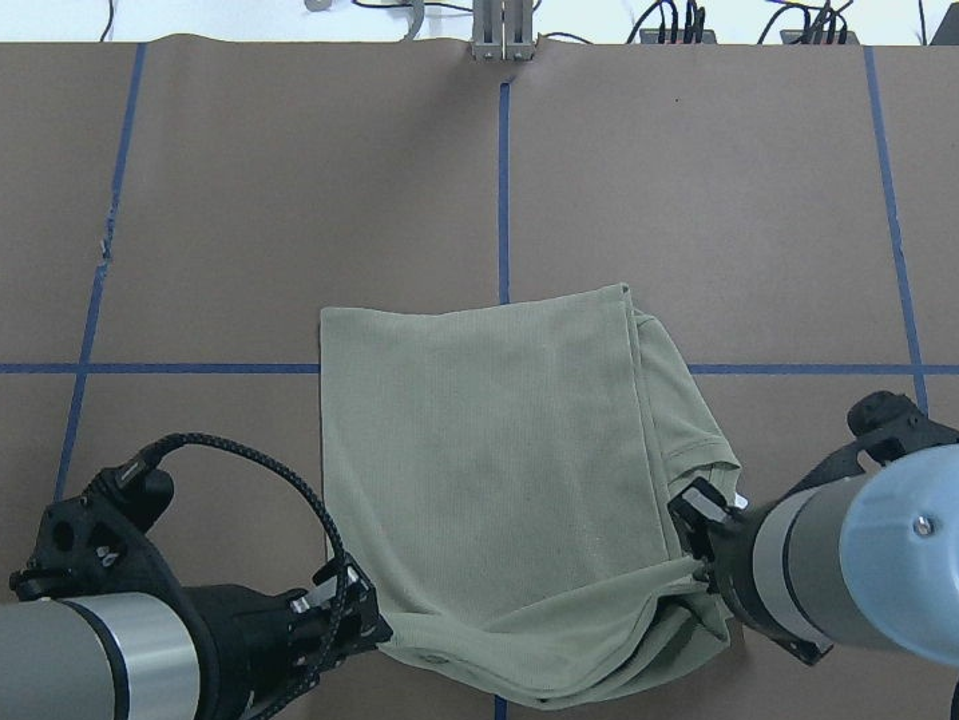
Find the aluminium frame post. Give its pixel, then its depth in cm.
(502, 30), 99.2 cm
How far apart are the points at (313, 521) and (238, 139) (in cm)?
43.6
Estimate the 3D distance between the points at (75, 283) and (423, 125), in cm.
39.1
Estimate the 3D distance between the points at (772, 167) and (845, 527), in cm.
73.8
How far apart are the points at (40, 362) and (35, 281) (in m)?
0.09
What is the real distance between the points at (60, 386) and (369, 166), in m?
0.38
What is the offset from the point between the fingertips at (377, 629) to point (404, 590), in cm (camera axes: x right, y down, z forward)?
-1.2, 0.1, 21.9
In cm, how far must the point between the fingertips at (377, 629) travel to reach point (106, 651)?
23.7
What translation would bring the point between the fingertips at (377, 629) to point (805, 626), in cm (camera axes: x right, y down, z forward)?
21.8, -2.7, -16.5
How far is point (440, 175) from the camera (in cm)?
97.9
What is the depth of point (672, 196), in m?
0.97
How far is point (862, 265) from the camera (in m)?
0.94
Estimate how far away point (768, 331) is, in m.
0.92
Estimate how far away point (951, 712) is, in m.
0.79
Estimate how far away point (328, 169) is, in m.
0.98
